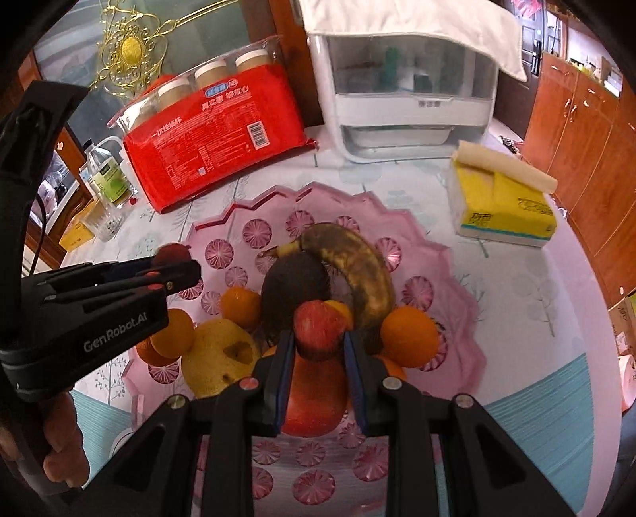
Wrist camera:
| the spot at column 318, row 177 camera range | 32.8 cm |
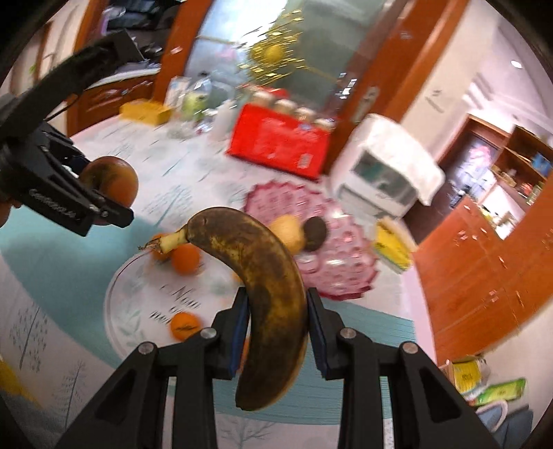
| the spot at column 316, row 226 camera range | 40.7 cm |
